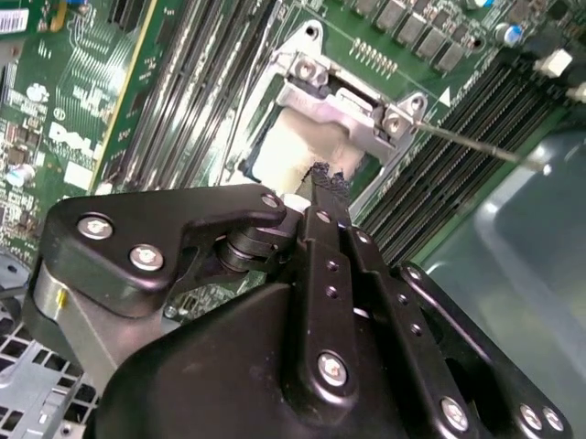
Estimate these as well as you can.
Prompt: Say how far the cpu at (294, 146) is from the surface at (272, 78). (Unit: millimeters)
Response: 31 mm

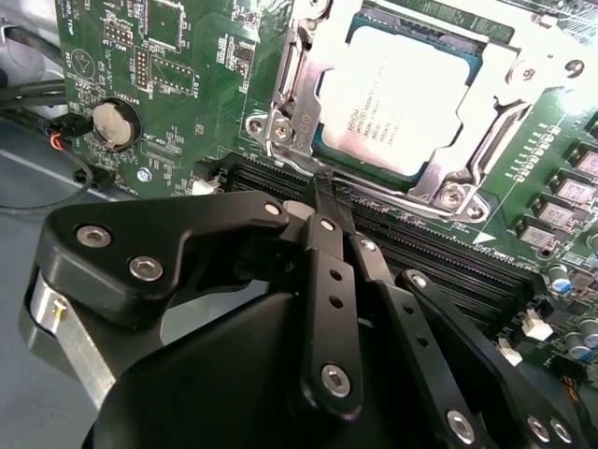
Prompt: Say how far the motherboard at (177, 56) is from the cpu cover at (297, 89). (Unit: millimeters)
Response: 53 mm

